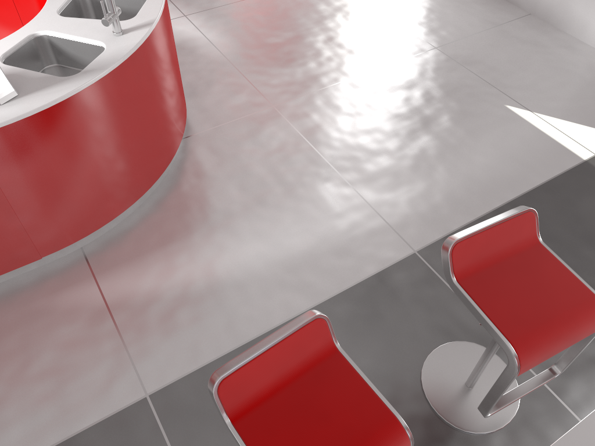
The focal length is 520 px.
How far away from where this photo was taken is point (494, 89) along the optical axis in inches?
147

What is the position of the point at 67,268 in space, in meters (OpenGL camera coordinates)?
(-1.18, -0.23, -2.64)

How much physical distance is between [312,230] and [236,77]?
1571 mm

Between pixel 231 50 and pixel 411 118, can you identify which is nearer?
pixel 411 118

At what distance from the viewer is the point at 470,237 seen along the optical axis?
171 cm

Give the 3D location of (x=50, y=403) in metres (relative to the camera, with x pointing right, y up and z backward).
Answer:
(-1.05, -0.77, -2.18)

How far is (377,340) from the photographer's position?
2397mm

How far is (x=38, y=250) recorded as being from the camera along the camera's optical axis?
2.52 m

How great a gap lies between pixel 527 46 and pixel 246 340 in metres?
3.37

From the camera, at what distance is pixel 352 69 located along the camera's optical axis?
12.8 feet

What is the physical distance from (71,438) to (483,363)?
1.69 m

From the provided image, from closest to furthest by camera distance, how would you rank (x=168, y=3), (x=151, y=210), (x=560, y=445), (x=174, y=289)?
(x=560, y=445), (x=174, y=289), (x=151, y=210), (x=168, y=3)

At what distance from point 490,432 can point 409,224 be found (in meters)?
1.15

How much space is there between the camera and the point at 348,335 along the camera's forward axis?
7.91ft

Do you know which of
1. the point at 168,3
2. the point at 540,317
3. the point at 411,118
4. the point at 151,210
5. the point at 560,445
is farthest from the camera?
the point at 168,3

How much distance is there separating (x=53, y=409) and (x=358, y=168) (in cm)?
205

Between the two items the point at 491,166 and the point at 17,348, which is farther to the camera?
the point at 491,166

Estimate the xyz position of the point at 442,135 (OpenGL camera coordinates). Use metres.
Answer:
(0.95, 0.57, -3.39)

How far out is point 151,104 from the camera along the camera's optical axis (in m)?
2.68

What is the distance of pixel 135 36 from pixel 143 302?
4.21 ft

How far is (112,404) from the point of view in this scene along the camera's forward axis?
85.8 inches

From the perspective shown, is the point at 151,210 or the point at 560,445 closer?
the point at 560,445

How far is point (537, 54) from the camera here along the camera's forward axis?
407cm
